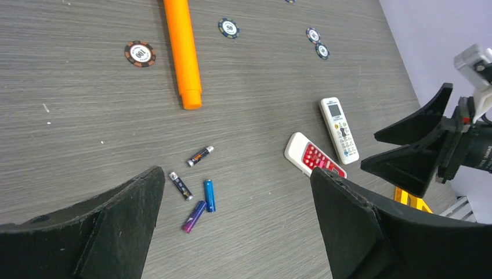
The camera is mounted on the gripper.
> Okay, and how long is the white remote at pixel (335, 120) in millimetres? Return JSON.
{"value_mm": 129}
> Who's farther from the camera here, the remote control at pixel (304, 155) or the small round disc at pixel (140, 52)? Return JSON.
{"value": "remote control"}
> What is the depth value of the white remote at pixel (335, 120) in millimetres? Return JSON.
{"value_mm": 478}
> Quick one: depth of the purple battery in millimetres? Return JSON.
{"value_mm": 320}
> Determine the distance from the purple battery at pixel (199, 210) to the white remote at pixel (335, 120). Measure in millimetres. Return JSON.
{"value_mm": 307}
